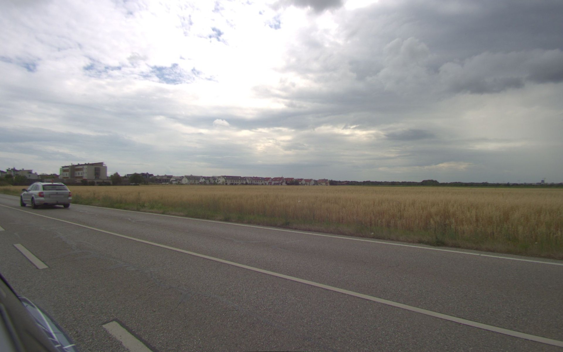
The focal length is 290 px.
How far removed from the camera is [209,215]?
40.9ft

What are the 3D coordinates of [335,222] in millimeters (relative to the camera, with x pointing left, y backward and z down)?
(-1954, -9721, 1527)

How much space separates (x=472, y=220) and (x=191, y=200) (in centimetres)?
1254

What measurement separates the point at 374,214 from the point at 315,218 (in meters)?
1.97

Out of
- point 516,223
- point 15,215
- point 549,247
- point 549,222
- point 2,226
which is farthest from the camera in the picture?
point 15,215

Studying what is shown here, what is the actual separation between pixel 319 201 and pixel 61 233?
8.63 metres

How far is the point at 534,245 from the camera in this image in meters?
6.04

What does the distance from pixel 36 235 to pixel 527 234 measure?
491 inches

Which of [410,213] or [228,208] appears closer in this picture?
[410,213]

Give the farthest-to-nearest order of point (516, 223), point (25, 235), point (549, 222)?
point (25, 235)
point (516, 223)
point (549, 222)

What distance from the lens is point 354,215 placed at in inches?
412

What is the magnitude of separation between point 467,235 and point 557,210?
2351 mm

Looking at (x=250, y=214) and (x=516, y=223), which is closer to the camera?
(x=516, y=223)

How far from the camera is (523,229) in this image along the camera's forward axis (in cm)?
686

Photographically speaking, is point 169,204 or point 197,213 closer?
point 197,213

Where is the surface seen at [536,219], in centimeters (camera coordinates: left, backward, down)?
(-632, -714, 107)

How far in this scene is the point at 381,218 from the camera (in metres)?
9.53

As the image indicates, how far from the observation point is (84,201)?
71.9ft

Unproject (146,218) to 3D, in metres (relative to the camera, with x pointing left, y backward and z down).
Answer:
(5.62, -12.62, 1.83)

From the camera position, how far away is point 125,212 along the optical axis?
52.8ft

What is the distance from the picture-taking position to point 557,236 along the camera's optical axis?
6.62 meters

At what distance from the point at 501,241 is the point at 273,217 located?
7.21 metres

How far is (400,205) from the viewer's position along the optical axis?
32.5 ft
